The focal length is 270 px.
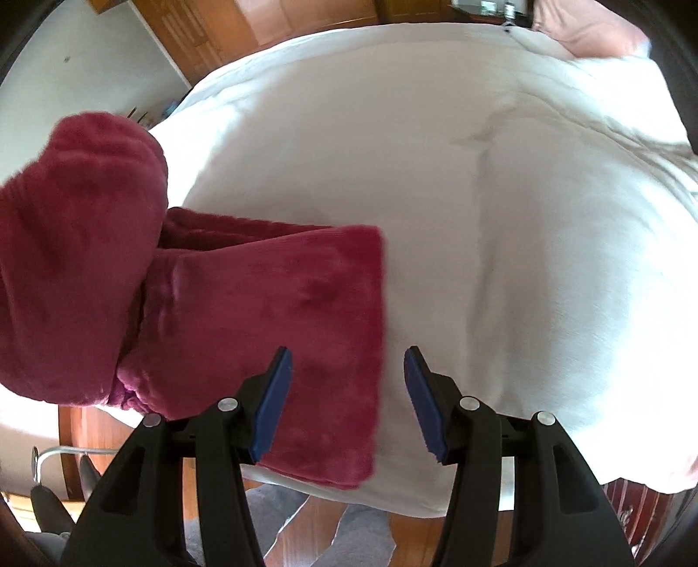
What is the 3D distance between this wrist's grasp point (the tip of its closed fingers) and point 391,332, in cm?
11.0

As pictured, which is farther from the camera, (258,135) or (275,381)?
(258,135)

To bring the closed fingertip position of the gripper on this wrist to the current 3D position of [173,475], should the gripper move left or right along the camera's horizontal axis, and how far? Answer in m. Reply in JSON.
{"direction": "left", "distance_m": 0.053}

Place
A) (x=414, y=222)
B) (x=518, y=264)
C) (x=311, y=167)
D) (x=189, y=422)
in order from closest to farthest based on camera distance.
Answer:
(x=189, y=422)
(x=518, y=264)
(x=414, y=222)
(x=311, y=167)

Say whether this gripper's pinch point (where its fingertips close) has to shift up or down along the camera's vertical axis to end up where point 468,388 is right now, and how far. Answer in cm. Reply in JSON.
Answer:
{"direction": "down", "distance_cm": 5.0}

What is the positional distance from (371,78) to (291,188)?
0.858 feet

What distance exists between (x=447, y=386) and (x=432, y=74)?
472 millimetres

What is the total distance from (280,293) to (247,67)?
4.611ft

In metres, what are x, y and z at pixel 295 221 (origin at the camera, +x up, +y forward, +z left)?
(0.073, 0.299, 0.061)

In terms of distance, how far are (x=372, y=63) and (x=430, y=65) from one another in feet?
0.360

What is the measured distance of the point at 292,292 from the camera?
221 millimetres

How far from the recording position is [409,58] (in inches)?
14.23

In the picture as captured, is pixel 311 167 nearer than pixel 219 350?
No

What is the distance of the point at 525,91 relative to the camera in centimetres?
28.8

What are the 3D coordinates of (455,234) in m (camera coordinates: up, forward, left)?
(0.050, 0.248, -0.106)

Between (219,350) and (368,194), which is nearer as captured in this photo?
(219,350)

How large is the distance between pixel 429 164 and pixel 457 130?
3.09 inches

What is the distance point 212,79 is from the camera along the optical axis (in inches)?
40.95

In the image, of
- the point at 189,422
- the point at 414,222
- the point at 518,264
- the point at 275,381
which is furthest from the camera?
the point at 414,222

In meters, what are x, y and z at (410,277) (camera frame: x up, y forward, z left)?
(0.007, 0.244, -0.057)

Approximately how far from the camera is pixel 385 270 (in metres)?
0.251

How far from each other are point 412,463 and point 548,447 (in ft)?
0.596

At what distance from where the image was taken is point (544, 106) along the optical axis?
275 millimetres

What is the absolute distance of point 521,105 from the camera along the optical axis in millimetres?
281

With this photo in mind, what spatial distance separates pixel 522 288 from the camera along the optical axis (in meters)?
0.199

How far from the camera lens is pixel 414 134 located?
30.1 centimetres

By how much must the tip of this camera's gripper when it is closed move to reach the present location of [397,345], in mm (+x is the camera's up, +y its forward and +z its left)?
(-15, 99, -41)
